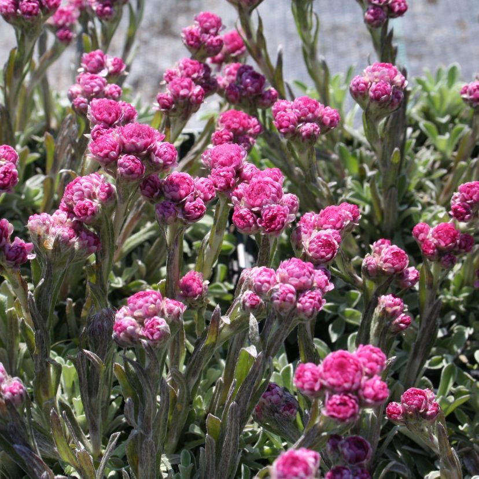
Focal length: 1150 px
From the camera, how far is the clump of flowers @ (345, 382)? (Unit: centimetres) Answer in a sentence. The depth of the clump of flowers @ (345, 382) is 30.8 centimeters.
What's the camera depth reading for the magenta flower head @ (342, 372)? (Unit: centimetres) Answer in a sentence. The magenta flower head @ (342, 372) is at a depth of 30.9 centimeters.
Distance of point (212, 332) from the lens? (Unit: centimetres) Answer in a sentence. In camera coordinates, point (212, 332) has a depth of 38.0 centimeters.
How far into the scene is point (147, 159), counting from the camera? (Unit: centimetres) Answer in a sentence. From the viewpoint of this photo, point (147, 159) is 37.5 centimeters away.
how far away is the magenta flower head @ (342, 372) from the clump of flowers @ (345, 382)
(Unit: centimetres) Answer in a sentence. The Euclidean distance from the clump of flowers @ (345, 382) to the magenta flower head @ (342, 372) measures 0.3 centimeters.
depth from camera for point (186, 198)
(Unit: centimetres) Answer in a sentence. Along the camera's viewing axis, point (186, 198) is 37.1 centimeters out.
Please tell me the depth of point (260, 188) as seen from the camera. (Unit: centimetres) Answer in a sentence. The picture puts point (260, 188) at a depth of 36.1 centimeters.
